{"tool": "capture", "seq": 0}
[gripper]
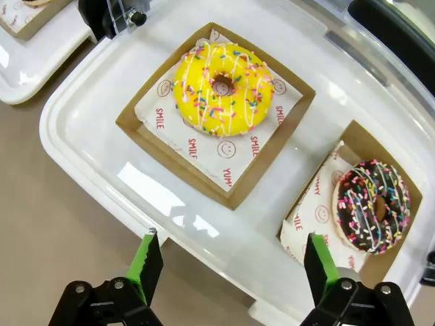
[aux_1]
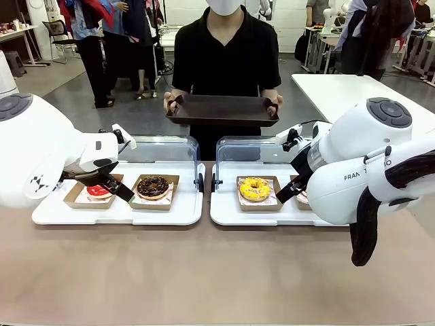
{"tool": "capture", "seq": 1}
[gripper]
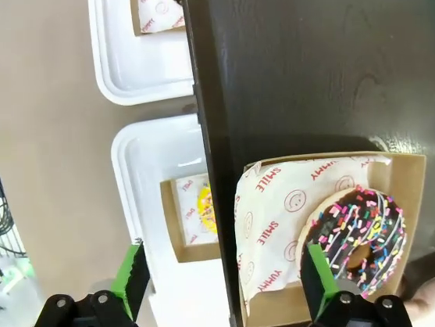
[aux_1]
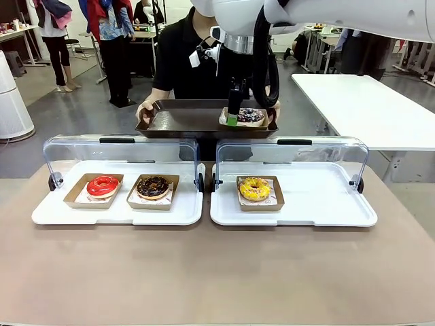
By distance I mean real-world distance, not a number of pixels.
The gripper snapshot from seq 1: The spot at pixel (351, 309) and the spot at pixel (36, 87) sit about 47 cm from each other.
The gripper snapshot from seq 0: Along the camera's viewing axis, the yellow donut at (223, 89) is 24 cm out.
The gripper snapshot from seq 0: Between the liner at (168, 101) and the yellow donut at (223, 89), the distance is 5 cm.
